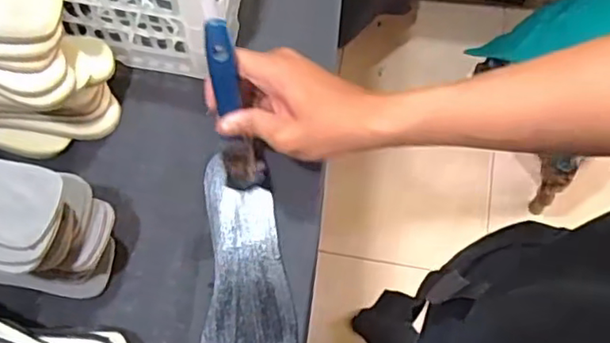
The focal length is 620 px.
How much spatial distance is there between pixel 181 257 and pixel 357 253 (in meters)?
0.900

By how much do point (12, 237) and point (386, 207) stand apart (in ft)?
3.490

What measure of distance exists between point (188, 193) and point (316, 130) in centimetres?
15.5

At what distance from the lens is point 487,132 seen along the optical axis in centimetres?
44.4

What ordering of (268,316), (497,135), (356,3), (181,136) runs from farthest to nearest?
(356,3)
(181,136)
(268,316)
(497,135)

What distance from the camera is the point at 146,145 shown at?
569 millimetres

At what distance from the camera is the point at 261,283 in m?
0.531

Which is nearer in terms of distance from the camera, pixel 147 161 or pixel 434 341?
pixel 434 341

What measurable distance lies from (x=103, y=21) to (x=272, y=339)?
319mm

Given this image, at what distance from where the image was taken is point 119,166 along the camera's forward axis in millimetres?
560

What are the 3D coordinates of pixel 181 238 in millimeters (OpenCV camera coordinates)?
(-109, 59, 543)

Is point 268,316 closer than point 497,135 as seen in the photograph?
No

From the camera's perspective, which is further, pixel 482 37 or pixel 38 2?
pixel 482 37

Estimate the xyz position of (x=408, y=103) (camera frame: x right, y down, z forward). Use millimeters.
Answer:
(75, -50, 458)

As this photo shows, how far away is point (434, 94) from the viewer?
454 millimetres

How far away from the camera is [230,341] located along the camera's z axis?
1.674 feet

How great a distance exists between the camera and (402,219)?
1.410 meters

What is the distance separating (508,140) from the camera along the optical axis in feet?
1.450

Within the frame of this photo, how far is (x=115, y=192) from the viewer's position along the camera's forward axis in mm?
551

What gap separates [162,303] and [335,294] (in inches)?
35.12

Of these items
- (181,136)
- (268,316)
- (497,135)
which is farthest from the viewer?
(181,136)

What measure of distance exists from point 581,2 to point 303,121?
0.931 metres

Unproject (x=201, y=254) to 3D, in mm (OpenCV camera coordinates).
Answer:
(-90, 73, 537)
